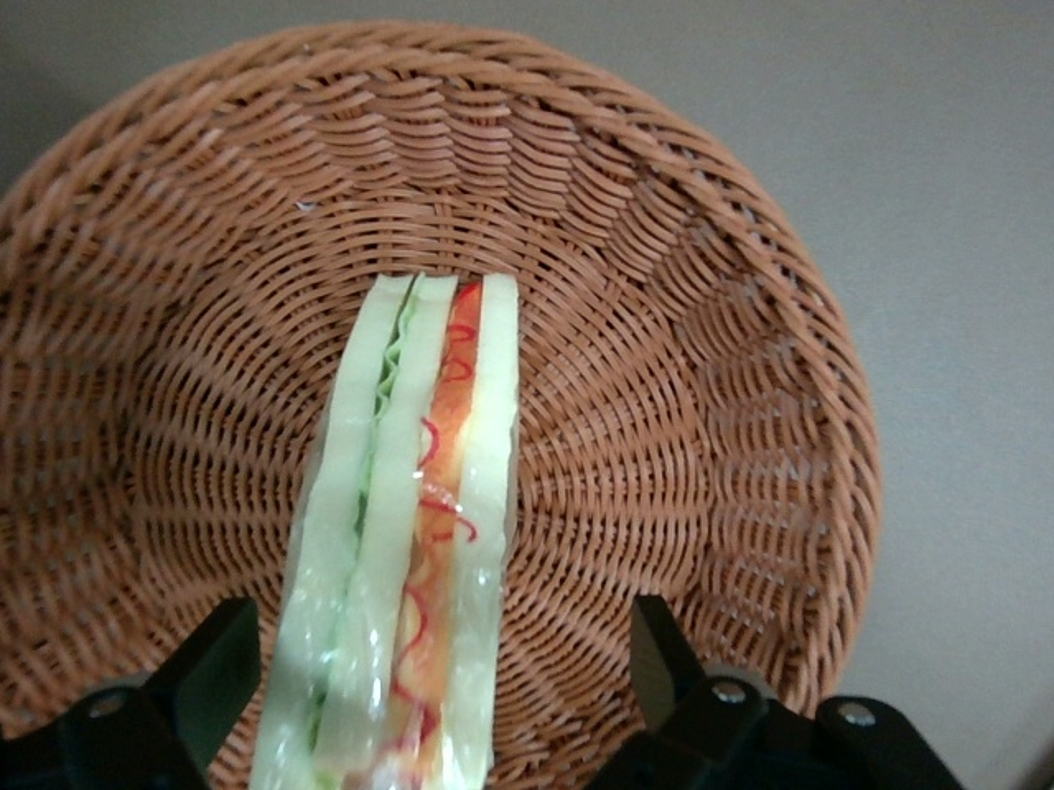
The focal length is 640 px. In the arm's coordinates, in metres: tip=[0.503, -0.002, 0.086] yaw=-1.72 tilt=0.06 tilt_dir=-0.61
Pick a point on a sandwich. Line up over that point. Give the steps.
Sandwich: pixel (412, 543)
Going straight down, the gripper lands at: (484, 607)
Gap right in the image ≈ -0.015 m
Gap up in the image ≈ 0.022 m
Image right, in the arm's axes = (cos(yaw), sin(yaw)) = (cos(-1.72), sin(-1.72)) = (-0.149, -0.989)
Image up, in the arm's axes = (-sin(yaw), cos(yaw)) = (0.989, -0.149)
Move = gap right * image right + gap up * image up = -0.015 * (-0.149, -0.989) + 0.022 * (0.989, -0.149) = (0.024, 0.012) m
Target = tip + move = (0.503, -0.002) + (0.024, 0.012) = (0.527, 0.010) m
Distance to move = sqrt(0.024^2 + 0.012^2) = 0.027 m
Already lined up (within 0.02 m)? 0.027 >= 0.02, so no
